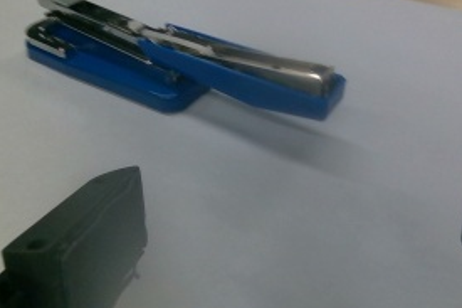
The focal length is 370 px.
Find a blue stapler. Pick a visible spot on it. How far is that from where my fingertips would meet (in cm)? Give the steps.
Where the fingertips would meet: at (300, 179), depth ≈ 11.2 cm
Blue stapler: at (157, 64), depth ≈ 20.3 cm
Ahead = object depth - fingertip depth = 20.3 - 11.2 = 9.1 cm
Right of the fingertips ≈ -7.3 cm
Down from the fingertips ≈ -5.8 cm
Straight-line distance = √(ahead² + right² + down²) = √(9.1² + (-7.3)² + (-5.8)²) = 13.0 cm
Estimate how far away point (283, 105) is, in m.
0.17
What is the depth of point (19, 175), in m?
0.17
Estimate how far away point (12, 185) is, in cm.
16.8
